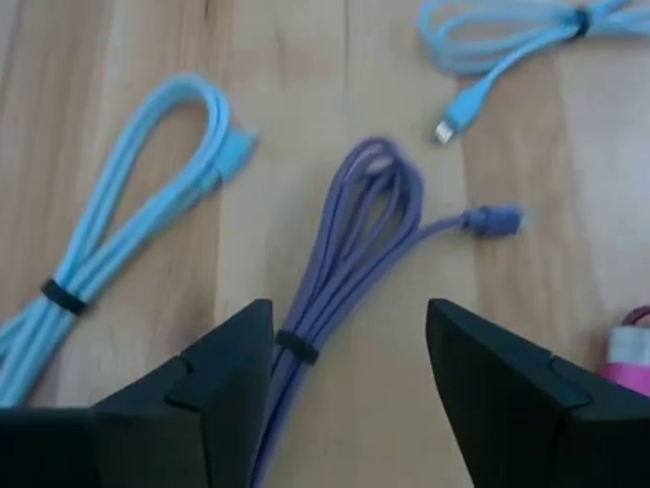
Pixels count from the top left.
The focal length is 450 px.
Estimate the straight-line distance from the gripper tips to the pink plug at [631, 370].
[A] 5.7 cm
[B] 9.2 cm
B
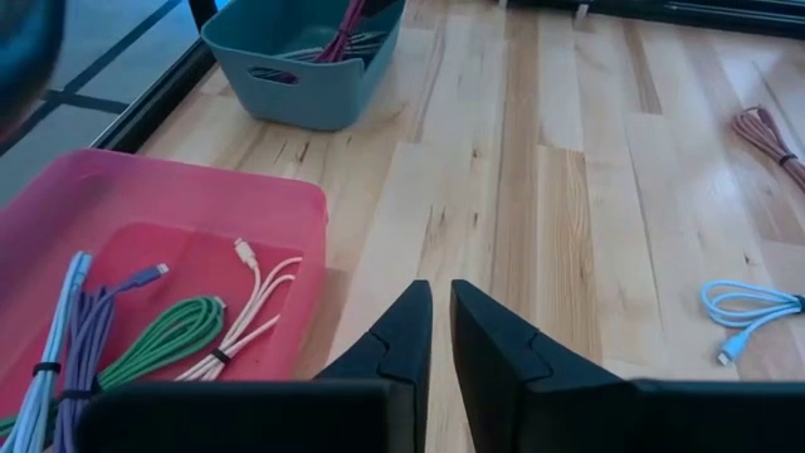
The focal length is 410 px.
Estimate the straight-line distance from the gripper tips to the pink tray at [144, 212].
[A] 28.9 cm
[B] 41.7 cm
A
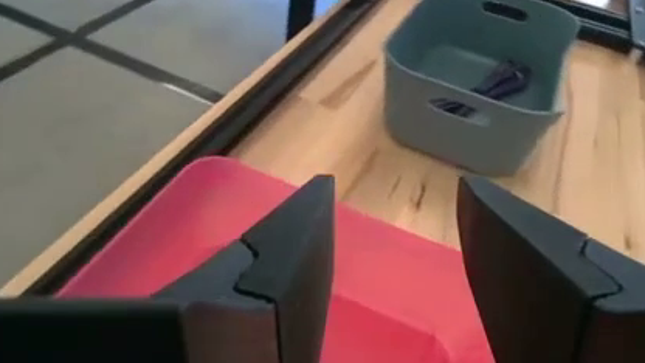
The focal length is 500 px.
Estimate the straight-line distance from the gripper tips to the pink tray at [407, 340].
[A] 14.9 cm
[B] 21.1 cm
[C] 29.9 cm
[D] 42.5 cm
B
